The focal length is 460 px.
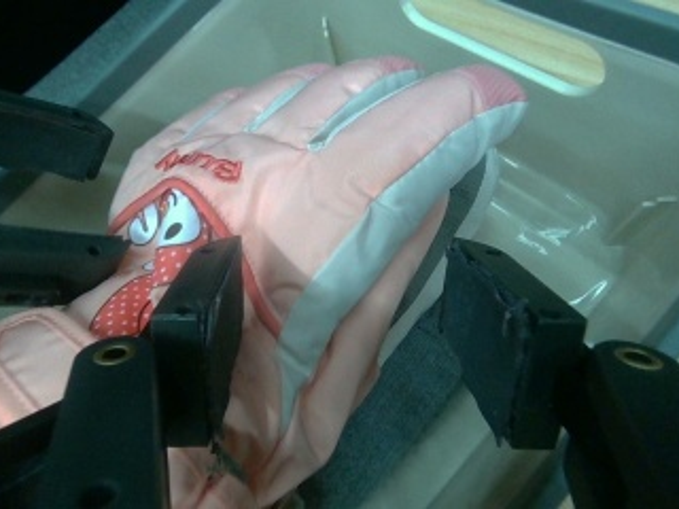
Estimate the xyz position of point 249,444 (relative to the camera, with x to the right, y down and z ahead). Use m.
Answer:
(-0.018, 0.039, 0.092)

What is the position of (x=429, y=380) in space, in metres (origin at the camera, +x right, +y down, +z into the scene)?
(0.036, 0.051, 0.189)

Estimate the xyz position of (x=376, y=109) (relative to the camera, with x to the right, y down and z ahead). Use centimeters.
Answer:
(0.8, -3.4, 10.8)

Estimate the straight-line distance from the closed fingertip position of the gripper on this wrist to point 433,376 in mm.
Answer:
96

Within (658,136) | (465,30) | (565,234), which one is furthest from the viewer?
(565,234)

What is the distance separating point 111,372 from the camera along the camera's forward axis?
0.190 ft

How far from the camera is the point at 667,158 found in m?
0.157

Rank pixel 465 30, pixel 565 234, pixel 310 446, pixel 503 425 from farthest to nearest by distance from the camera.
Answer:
pixel 565 234
pixel 465 30
pixel 310 446
pixel 503 425

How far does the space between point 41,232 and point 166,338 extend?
5.2 centimetres

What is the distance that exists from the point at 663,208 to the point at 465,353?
4.70 inches

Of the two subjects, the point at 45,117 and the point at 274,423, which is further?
the point at 45,117

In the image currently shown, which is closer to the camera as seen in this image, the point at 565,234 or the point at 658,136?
the point at 658,136

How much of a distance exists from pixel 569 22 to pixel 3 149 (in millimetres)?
176

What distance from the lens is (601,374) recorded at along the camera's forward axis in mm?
65

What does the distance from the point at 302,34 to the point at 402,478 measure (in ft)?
0.656

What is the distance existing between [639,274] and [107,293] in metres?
0.182

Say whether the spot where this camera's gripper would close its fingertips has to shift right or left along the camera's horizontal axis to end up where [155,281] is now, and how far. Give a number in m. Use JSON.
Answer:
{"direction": "left", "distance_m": 0.038}

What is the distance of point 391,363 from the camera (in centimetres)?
19.4

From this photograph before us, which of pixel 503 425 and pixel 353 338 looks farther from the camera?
pixel 353 338

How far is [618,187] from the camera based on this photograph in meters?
0.184

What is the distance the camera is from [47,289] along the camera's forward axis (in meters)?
0.096

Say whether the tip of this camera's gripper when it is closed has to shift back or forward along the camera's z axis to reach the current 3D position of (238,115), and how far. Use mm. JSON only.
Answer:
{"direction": "forward", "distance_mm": 19}

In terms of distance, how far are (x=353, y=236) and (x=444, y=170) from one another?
0.026m

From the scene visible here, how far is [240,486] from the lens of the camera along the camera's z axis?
0.087 m

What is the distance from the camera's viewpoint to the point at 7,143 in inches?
5.22

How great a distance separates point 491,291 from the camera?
3.25 inches

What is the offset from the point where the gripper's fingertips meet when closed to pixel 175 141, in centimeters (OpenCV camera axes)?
(-4.7, -4.0, 1.8)
